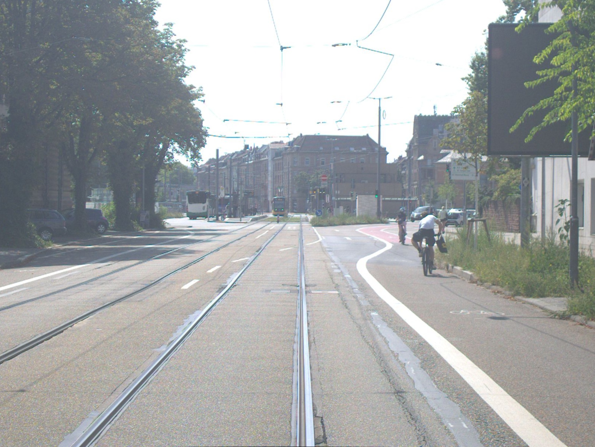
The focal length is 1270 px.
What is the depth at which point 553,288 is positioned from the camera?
904 inches

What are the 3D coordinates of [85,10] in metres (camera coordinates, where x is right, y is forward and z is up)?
(-7.72, 46.26, 7.69)

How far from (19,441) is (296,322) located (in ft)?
29.5

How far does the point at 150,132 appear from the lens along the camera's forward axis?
7859cm

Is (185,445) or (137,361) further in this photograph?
(137,361)

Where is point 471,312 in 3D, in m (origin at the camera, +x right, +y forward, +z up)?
(2.68, 19.64, -1.36)

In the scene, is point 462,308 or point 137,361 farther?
point 462,308

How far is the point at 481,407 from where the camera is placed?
9.82 m

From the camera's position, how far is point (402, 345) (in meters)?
14.2

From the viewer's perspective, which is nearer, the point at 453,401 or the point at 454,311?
the point at 453,401

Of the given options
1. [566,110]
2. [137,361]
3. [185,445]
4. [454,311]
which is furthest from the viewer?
[566,110]

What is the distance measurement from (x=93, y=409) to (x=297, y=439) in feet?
6.46

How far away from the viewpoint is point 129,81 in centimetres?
5375

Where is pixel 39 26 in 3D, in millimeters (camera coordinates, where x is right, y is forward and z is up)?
(-10407, 51089, 7880)

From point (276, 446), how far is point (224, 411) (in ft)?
5.13

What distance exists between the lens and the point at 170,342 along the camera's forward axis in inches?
576

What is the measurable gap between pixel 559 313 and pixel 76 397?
34.6 ft

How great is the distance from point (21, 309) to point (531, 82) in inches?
605

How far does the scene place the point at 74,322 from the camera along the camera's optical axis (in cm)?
1696

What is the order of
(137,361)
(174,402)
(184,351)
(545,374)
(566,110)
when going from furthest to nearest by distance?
1. (566,110)
2. (184,351)
3. (137,361)
4. (545,374)
5. (174,402)

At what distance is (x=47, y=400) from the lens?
1021 cm

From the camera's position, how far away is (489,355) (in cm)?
1345

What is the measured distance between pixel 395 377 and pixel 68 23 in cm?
3849
